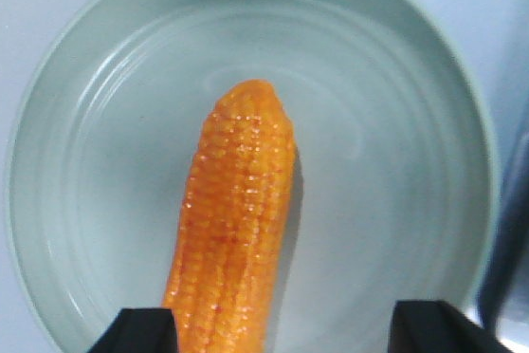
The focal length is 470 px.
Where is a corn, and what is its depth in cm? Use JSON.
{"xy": [233, 213], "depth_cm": 16.8}
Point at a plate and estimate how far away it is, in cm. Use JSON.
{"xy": [392, 215], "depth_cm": 19.1}
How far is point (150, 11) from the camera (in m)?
0.196
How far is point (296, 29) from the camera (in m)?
0.192
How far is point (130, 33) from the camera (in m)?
0.200
